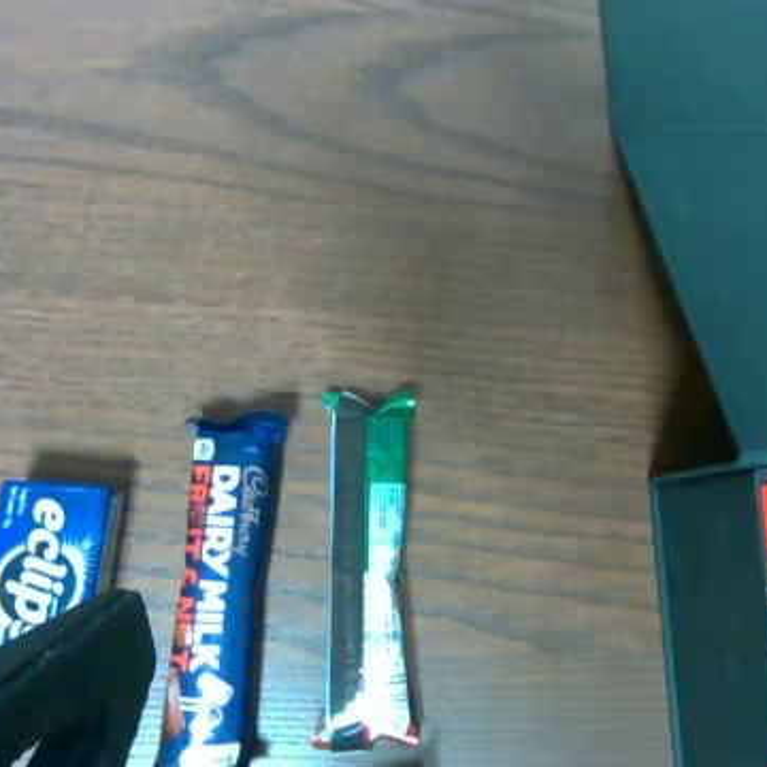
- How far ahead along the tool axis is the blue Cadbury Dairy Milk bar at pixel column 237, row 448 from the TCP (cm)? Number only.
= 15
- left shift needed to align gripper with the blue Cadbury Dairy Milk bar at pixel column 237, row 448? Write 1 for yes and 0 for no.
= 1
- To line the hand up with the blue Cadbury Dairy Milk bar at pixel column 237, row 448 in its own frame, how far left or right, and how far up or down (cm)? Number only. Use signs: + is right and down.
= [-9, 7]
